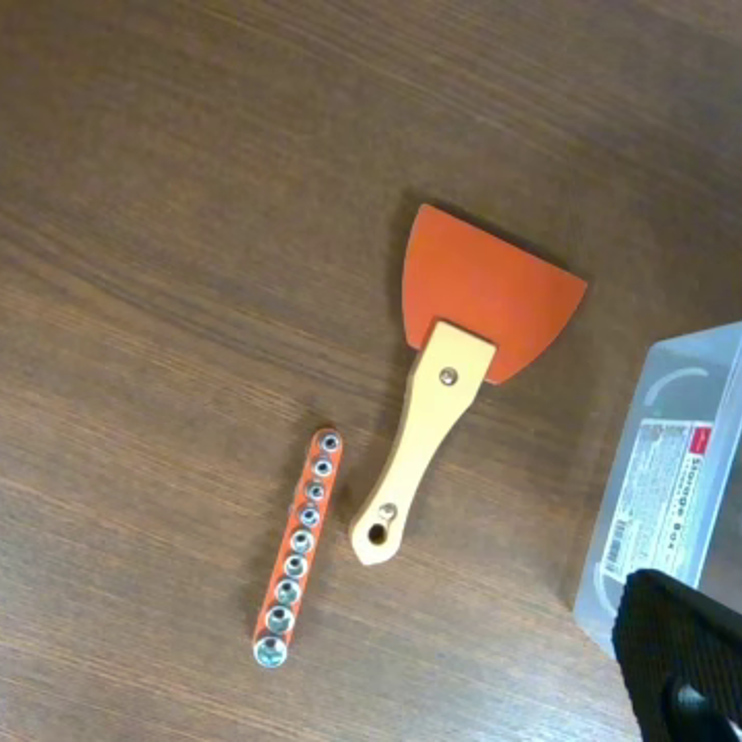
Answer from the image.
**From which side should air be blown at the orange scraper to move it toward the photo's middle, right or left?**
right

**Pushed sideways the short way to the frame's border, which border does the orange scraper hit, right or left?**
right

